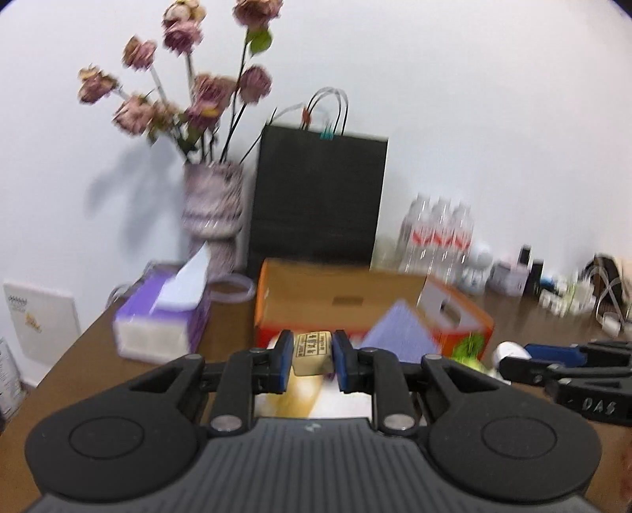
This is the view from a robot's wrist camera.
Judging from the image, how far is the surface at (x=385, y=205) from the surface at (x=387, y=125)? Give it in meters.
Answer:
0.201 meters
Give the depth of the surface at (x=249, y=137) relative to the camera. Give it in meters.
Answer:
0.626 meters
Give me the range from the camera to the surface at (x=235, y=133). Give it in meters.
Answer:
0.619 meters
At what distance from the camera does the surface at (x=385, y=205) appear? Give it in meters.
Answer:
0.708 meters
